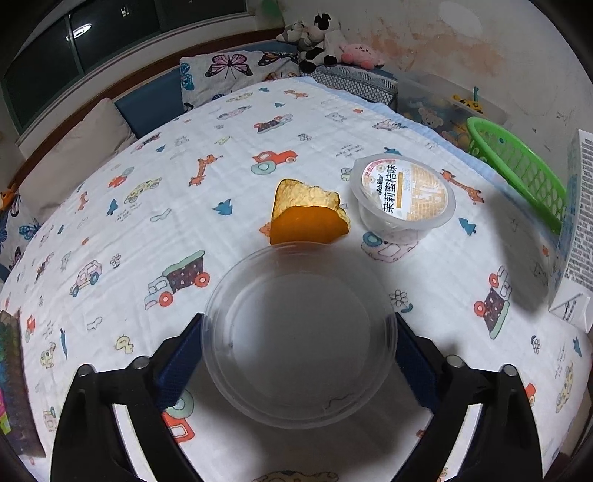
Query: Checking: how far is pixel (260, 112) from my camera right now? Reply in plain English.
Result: The z-distance from the camera to pixel (260, 112) is 272 mm.
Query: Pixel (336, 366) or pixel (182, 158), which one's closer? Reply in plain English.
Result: Between pixel (182, 158) and pixel (336, 366), the one that comes first in depth is pixel (336, 366).
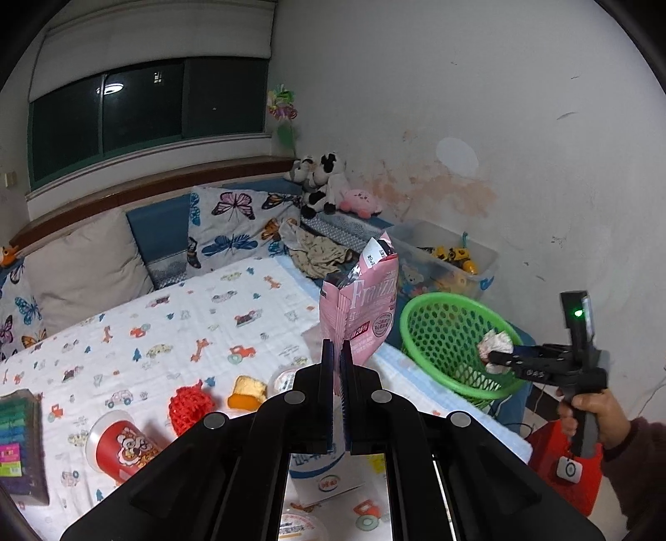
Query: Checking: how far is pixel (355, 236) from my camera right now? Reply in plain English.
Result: The z-distance from the camera to pixel (355, 236) is 1200 mm.
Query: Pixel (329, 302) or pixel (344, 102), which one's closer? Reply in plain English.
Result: Between pixel (344, 102) and pixel (329, 302), the one that comes first in depth is pixel (329, 302).
